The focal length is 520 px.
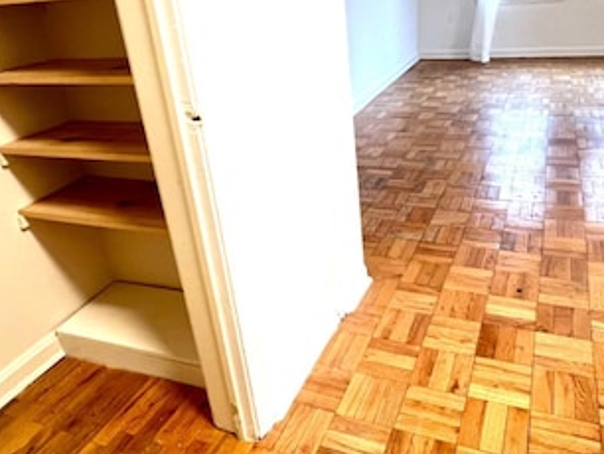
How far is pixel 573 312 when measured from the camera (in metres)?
1.69

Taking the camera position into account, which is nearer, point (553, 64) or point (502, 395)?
point (502, 395)

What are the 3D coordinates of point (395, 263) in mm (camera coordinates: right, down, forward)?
(385, 137, 2087)

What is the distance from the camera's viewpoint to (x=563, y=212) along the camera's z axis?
2313mm

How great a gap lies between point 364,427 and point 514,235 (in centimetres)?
118

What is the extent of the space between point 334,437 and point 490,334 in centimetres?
61

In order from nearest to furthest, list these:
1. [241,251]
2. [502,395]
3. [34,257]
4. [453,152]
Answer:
[241,251] → [502,395] → [34,257] → [453,152]

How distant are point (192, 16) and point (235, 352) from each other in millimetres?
768

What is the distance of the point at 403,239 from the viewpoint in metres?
2.25

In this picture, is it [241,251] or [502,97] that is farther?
[502,97]

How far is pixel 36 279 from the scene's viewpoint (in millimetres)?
1713

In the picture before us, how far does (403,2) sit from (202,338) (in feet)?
16.0

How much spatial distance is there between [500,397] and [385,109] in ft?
10.2

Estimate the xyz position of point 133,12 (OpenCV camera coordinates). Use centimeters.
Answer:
(-32, -42, 99)

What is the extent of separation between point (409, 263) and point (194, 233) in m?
1.13

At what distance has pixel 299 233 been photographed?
1.46 meters

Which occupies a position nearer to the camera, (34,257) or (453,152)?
(34,257)

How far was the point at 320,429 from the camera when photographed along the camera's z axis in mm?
1413

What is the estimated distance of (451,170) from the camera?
290 centimetres

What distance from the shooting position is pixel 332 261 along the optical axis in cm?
170

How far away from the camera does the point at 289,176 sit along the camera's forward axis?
1.37 meters

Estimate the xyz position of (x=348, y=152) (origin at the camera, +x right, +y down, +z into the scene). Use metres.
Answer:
(0.16, -0.25, 1.68)

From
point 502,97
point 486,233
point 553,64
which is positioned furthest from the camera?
point 553,64
